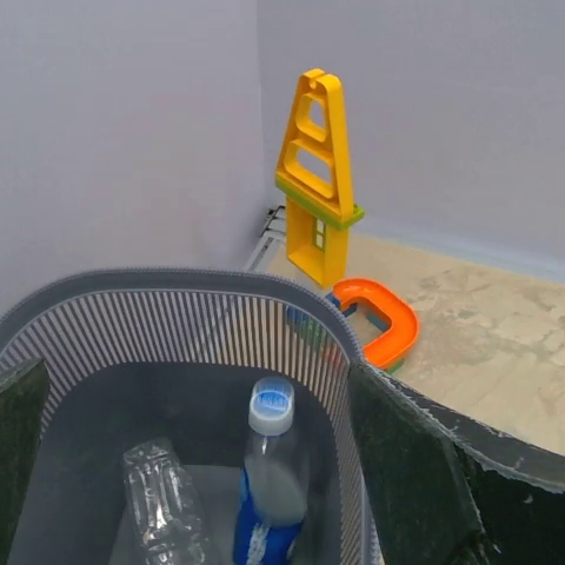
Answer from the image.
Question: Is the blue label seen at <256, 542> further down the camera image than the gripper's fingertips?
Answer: yes

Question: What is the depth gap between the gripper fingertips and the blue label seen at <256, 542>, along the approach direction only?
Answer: 3.3 cm

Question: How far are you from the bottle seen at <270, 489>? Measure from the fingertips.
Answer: 25.3 cm

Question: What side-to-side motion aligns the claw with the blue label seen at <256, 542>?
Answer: 3.3 cm to the right

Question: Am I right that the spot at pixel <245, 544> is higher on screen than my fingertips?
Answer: no

